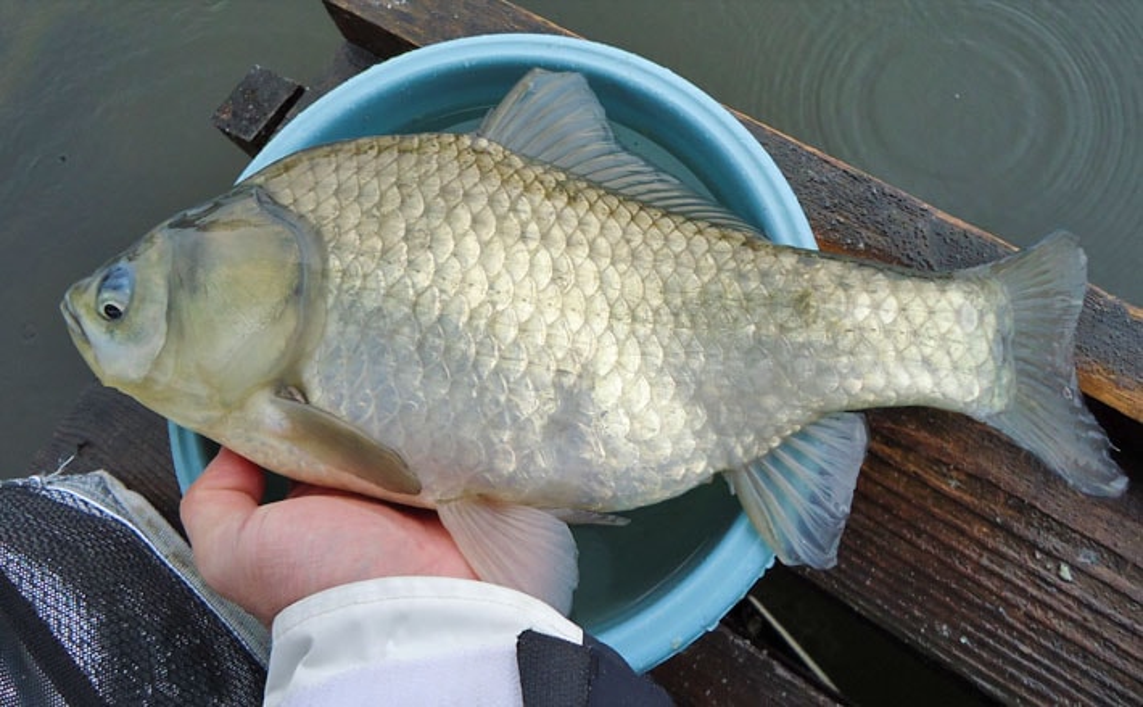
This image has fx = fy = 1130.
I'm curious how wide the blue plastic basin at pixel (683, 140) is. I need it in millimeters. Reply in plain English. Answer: Just about 270 millimeters.
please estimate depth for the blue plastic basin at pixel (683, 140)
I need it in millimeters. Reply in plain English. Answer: Looks like 466 millimeters.
